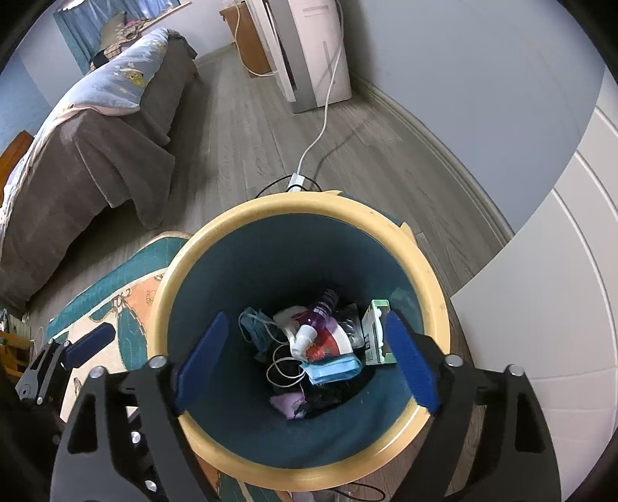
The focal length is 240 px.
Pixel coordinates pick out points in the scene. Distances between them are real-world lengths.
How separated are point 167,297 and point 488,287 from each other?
1.253 ft

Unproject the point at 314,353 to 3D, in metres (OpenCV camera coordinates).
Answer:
(0.011, 0.125, 0.277)

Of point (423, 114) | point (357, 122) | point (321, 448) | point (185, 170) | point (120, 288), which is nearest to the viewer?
point (321, 448)

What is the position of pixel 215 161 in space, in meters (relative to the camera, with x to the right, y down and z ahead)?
(-0.309, -0.314, 0.732)

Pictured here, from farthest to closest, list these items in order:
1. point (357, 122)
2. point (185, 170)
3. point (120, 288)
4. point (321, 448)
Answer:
point (185, 170)
point (357, 122)
point (120, 288)
point (321, 448)

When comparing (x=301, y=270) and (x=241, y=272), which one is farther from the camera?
(x=301, y=270)

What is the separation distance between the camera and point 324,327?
0.995ft

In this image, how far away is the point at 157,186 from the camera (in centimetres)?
64.7

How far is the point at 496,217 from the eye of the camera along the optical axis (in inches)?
14.16

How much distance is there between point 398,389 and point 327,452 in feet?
0.269

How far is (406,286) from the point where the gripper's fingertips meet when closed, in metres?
0.100

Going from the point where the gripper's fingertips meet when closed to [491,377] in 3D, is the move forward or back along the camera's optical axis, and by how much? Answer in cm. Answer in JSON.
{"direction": "back", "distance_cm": 7.0}

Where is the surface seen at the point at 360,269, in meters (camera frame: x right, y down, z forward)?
(0.060, 0.018, 0.256)

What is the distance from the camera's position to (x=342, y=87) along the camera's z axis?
2.264ft

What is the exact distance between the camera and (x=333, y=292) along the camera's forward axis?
34.5 cm

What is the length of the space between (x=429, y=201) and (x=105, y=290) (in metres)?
0.654

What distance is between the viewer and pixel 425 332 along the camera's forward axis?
0.507 feet

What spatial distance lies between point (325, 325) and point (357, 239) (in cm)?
14.1

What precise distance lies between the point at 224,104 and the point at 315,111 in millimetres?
552

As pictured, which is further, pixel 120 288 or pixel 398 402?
pixel 120 288

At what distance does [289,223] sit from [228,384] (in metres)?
0.212

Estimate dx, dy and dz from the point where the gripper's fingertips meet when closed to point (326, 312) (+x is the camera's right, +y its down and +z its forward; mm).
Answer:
(27, 43, 184)

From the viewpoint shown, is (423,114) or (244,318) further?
(423,114)

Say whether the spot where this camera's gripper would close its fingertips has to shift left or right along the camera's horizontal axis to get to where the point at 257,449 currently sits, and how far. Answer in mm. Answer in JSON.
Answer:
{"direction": "left", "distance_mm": 43}

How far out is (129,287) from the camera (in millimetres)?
251

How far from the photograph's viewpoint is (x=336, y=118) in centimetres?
69.8

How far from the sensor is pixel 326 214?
0.704 feet
